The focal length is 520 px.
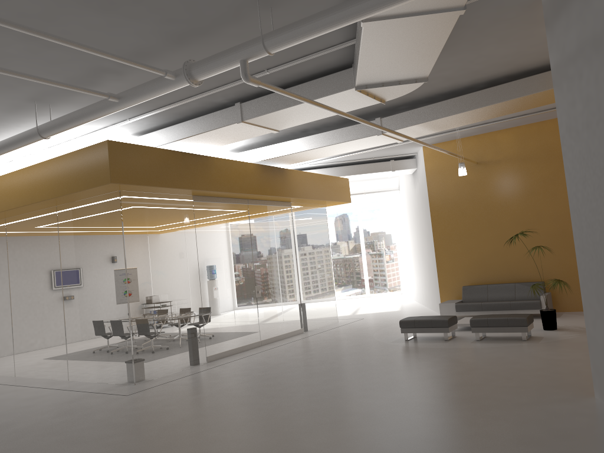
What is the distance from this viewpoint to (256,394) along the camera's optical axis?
728 cm

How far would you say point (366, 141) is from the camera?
10402 millimetres

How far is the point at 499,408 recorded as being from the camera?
5.60 metres

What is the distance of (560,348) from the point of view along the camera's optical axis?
27.2 ft

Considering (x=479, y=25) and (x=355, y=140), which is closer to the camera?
(x=479, y=25)

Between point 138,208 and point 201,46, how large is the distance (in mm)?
3765

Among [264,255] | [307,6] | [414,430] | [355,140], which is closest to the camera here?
[414,430]

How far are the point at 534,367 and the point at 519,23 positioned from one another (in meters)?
4.58

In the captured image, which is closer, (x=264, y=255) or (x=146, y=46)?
(x=146, y=46)

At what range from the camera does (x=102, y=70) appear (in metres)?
6.81

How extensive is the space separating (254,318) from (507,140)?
7.45m

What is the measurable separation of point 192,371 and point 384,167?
841cm

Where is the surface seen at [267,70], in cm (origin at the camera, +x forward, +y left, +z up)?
(736, 49, 219)

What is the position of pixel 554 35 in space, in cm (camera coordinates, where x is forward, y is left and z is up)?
(571, -276, 209)

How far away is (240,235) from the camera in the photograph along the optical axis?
1144 cm

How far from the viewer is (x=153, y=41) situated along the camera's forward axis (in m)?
6.12

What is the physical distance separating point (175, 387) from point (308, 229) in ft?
21.0

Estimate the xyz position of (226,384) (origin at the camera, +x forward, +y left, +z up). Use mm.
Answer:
(8058, 1168, -2440)

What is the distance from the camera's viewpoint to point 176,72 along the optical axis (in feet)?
20.0

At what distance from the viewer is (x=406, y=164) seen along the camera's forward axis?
15.1 metres

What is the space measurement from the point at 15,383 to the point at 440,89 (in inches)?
376

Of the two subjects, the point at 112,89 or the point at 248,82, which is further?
the point at 112,89

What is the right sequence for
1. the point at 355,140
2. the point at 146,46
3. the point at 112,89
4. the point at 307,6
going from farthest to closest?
the point at 355,140, the point at 112,89, the point at 146,46, the point at 307,6
